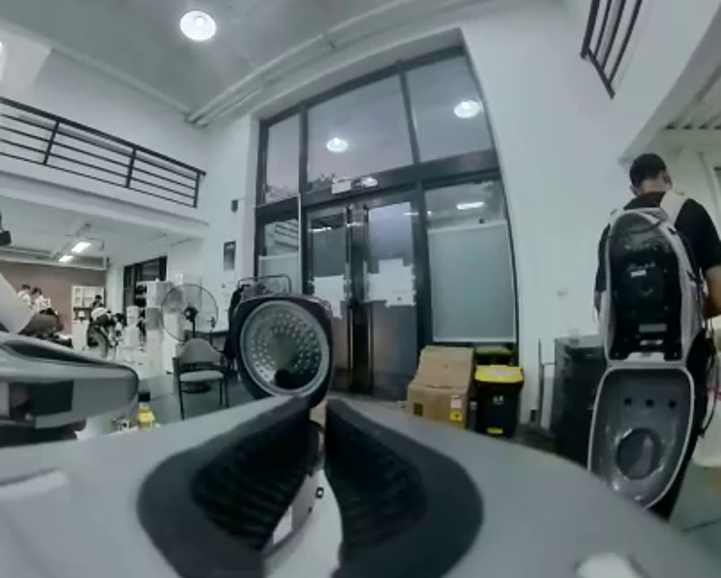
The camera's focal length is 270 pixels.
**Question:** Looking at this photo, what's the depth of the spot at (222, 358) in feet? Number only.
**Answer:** 8.7

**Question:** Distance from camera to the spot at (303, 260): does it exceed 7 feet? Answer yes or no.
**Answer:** yes

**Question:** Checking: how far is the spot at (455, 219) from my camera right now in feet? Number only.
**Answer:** 9.5

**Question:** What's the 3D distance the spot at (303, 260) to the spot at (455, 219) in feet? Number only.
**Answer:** 6.5

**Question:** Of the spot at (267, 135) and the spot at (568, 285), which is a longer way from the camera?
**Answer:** spot at (267, 135)

